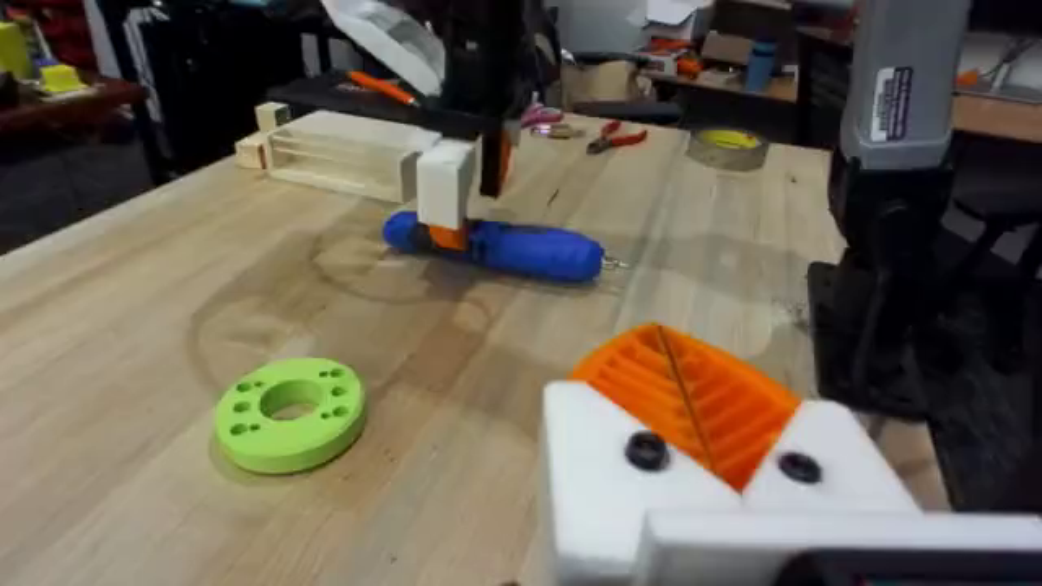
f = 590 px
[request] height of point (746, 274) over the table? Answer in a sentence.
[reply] It's 0.000 m up.
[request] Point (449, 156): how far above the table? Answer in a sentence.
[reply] Its height is 0.121 m.
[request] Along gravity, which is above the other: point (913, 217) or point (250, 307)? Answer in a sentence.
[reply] It's point (913, 217).
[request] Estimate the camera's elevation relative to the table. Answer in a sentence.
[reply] It's 0.280 m up.
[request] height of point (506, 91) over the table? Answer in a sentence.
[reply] Its height is 0.164 m.
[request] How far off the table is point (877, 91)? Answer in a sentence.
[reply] Its height is 0.195 m.
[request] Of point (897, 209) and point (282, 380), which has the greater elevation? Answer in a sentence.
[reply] Point (897, 209) is higher.
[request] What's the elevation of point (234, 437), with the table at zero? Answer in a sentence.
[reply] It's 0.020 m up.
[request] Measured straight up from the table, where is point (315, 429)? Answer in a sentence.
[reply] Its height is 0.021 m.
